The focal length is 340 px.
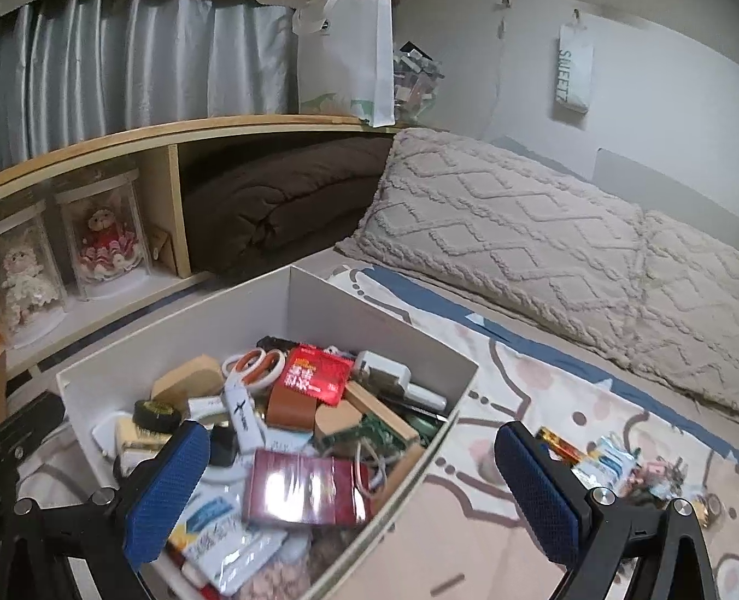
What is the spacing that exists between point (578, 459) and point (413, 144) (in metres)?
0.729

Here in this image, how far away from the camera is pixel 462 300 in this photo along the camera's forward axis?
0.658m

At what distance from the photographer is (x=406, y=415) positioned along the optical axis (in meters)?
0.326

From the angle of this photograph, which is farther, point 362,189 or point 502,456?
point 362,189

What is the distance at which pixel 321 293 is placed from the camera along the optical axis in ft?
1.305

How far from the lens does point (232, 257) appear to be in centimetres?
53.4

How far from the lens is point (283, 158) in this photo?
2.052 ft

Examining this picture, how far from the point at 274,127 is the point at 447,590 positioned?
0.734 meters

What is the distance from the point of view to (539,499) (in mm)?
72

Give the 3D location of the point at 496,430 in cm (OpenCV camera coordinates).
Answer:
(15.8, 15.7, 37.3)

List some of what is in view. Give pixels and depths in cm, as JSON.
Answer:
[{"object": "white cardboard box", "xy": [89, 382], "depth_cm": 21.8}, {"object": "brown leather pouch", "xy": [288, 407], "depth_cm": 29.1}, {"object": "maroon box", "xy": [304, 489], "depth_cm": 20.6}, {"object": "red packet", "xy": [312, 374], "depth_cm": 32.9}]

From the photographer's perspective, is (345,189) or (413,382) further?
(345,189)

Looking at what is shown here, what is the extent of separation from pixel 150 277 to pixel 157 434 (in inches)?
16.45

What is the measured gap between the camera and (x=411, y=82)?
787mm

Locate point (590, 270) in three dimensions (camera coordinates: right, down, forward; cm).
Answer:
(45.2, -6.8, 58.3)

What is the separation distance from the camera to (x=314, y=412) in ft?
0.969

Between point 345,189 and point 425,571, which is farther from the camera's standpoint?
point 345,189

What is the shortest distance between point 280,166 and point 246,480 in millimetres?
542
